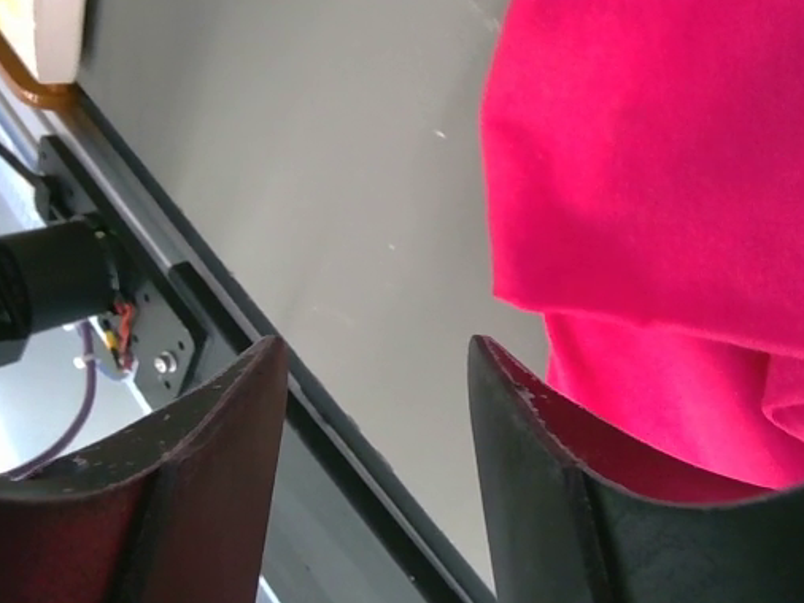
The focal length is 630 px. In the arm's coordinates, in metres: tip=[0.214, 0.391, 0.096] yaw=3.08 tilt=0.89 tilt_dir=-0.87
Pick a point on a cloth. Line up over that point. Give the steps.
Cloth: at (690, 122)
Where the gripper would land: (537, 275)
Error right in the image ~ 0.050 m
Error up in the image ~ 0.053 m
Image right, in the arm's axes = (cos(yaw), sin(yaw)) = (cos(3.08), sin(3.08)) = (-0.998, 0.062)
Image up, in the arm's axes = (-sin(yaw), cos(yaw)) = (-0.062, -0.998)
Move = error right * image right + error up * image up = 0.050 * (-0.998, 0.062) + 0.053 * (-0.062, -0.998) = (-0.053, -0.050) m
New position = tip + move = (0.214, 0.391) + (-0.053, -0.050) = (0.161, 0.341) m
Length of the move = sqrt((-0.053)**2 + (-0.050)**2) = 0.073 m
Already lined up (within 0.02 m)? 0.073 >= 0.02, so no
